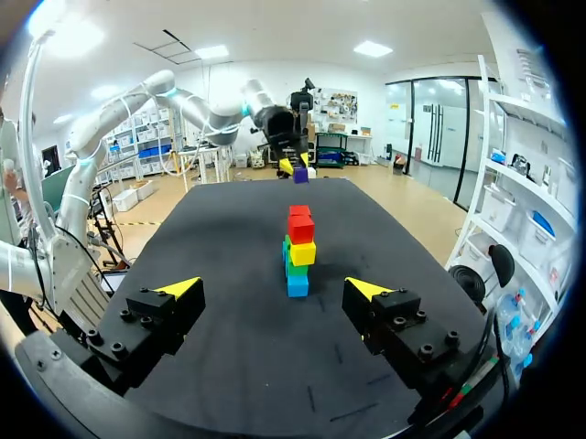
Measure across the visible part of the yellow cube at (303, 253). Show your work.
Actual span ≈ 3.4 cm
Edge pixels: (291, 256), (315, 252)
Span in the image = √((315 - 291)² + (256 - 252)²) = 24 px
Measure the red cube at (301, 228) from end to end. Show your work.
Actual span ≈ 3.9 cm
Edge pixels: (301, 215), (301, 243)
Span in the image = 243 - 215 = 28 px
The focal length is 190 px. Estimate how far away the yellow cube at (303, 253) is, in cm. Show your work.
Distance = focal length × actual span / span in the image = 190 × 3.4 / 24 = 26.9 cm
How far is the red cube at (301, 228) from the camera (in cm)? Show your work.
Distance = focal length × actual span / span in the image = 190 × 3.9 / 28 = 26.5 cm
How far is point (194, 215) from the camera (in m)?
0.533
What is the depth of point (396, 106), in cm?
369.0
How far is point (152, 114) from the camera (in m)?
3.281
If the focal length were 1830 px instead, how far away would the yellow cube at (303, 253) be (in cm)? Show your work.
Distance = focal length × actual span / span in the image = 1830 × 3.4 / 24 = 259.2 cm
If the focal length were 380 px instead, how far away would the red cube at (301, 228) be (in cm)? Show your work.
Distance = focal length × actual span / span in the image = 380 × 3.9 / 28 = 52.9 cm
